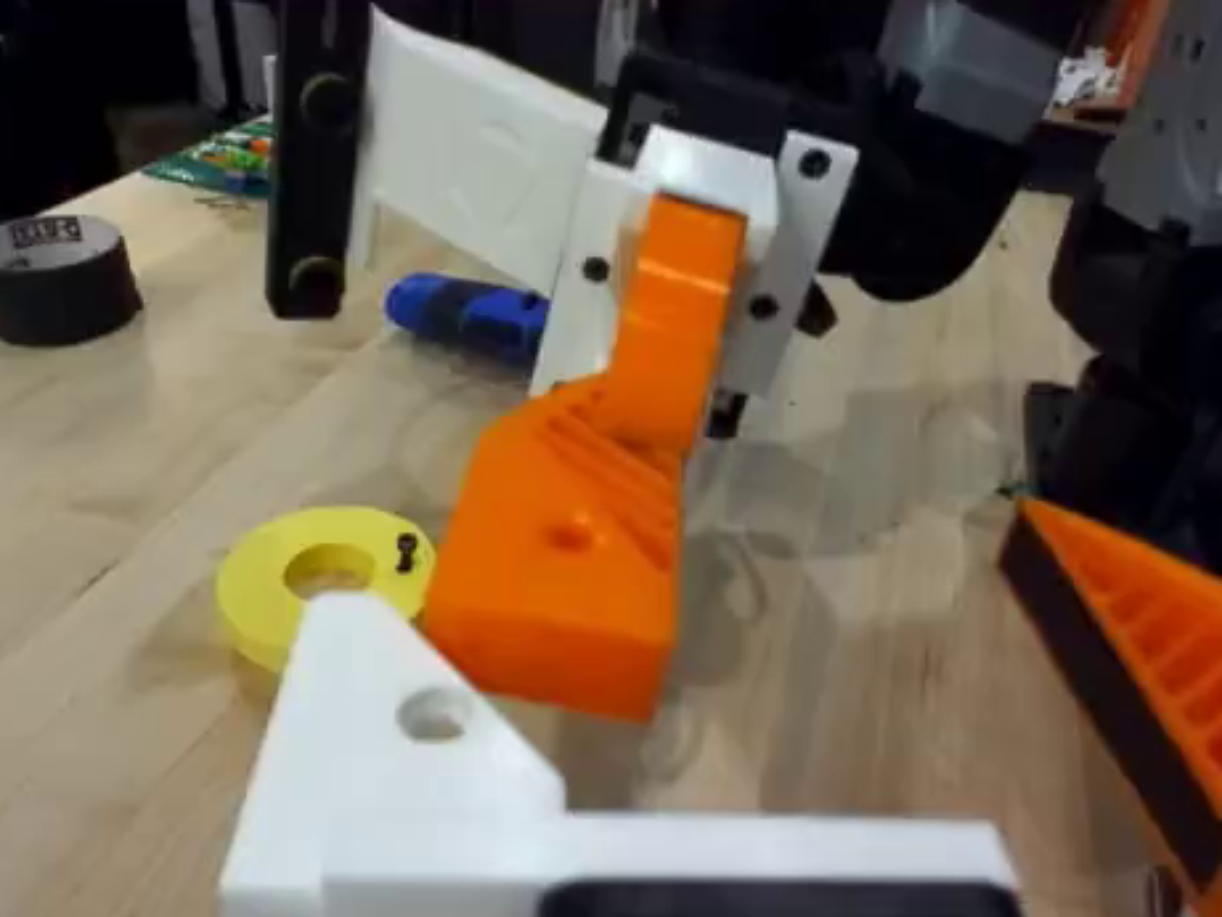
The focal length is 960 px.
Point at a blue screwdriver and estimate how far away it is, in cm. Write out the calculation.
Location: (473, 308)
Edges: (455, 347), (473, 278)
Size in pixels = sqrt((473 - 455)**2 + (347 - 278)**2) = 71 px
Actual size ~ 4.3 cm
Distance = focal length * actual size / size in pixels = 960 * 4.3 / 71 = 58.1 cm
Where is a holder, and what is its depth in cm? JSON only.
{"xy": [412, 761], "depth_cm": 13.5}
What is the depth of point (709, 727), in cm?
35.9
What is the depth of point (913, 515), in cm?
47.4
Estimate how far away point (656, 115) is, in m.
0.257
